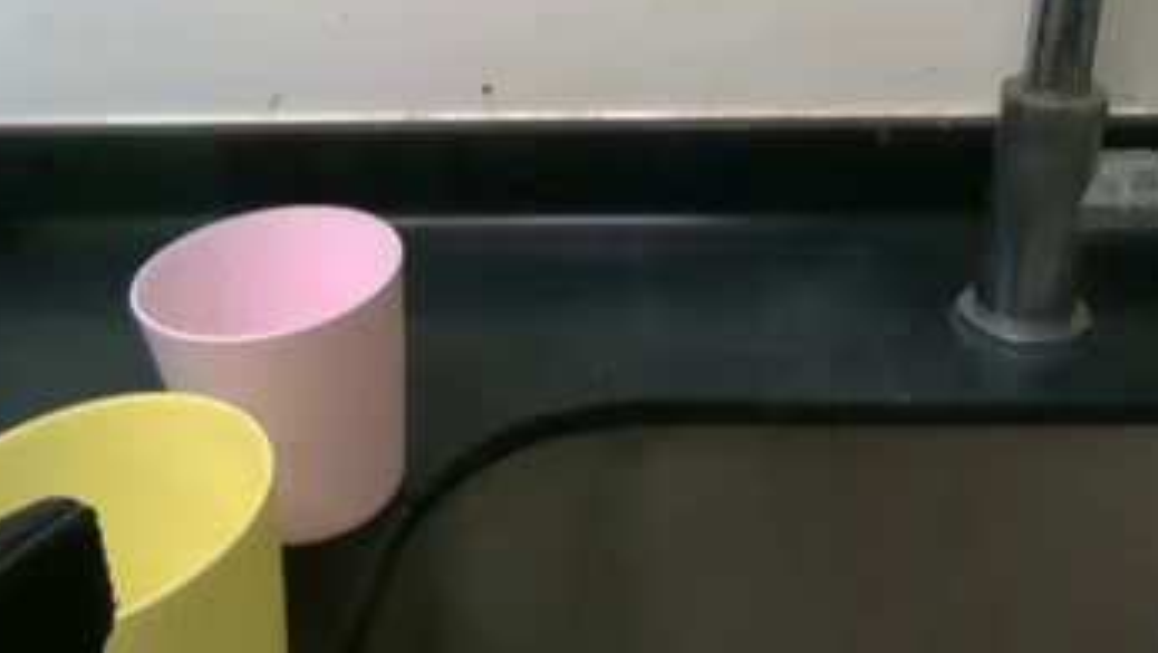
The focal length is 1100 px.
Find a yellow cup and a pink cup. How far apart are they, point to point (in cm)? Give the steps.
Yellow cup: pixel (155, 457), depth ≈ 26.2 cm
Pink cup: pixel (266, 303), depth ≈ 33.9 cm
Offset across the image ≈ 3.0 cm
Depth offset = 33.9 − 26.2 = 7.7 cm
Distance = √(offset across the image² + depth offset²) = √(3.0² + 7.7²) = 8.3 cm
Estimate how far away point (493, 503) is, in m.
0.34
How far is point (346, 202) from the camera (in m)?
0.51
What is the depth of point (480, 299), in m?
0.44
